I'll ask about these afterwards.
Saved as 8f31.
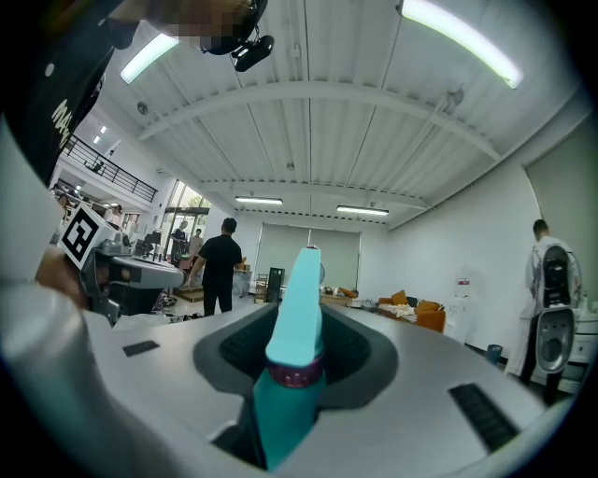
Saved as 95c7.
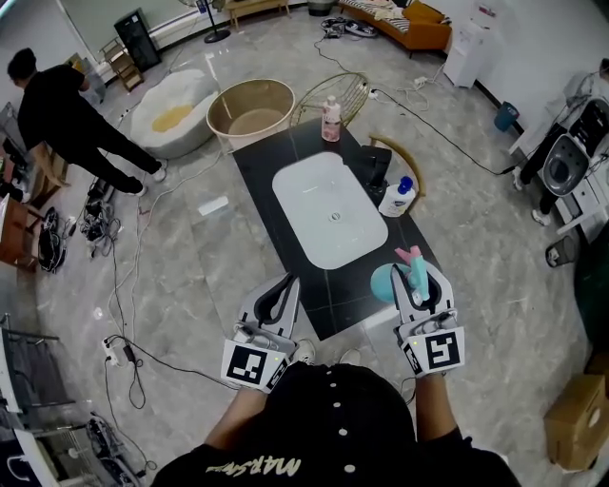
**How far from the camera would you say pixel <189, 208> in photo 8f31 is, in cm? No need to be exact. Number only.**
549

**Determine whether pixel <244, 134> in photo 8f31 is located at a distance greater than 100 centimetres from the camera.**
Yes

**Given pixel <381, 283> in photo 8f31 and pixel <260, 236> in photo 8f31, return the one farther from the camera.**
pixel <260, 236> in photo 8f31

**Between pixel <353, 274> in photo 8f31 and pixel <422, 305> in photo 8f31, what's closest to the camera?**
pixel <422, 305> in photo 8f31

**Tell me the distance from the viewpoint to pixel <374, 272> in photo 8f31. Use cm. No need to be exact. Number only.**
405

